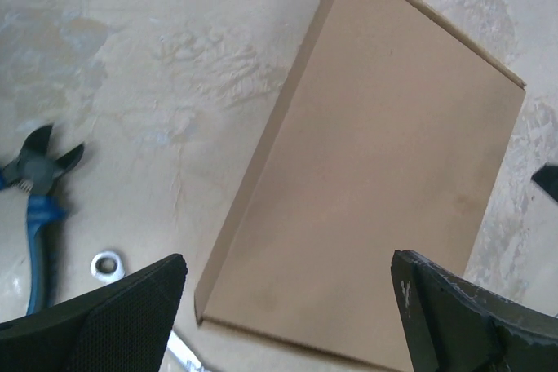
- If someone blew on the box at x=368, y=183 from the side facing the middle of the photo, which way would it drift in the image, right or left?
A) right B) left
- A
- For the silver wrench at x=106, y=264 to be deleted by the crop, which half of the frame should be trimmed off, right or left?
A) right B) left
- B
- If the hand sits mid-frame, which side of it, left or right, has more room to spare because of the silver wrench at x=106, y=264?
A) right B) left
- A
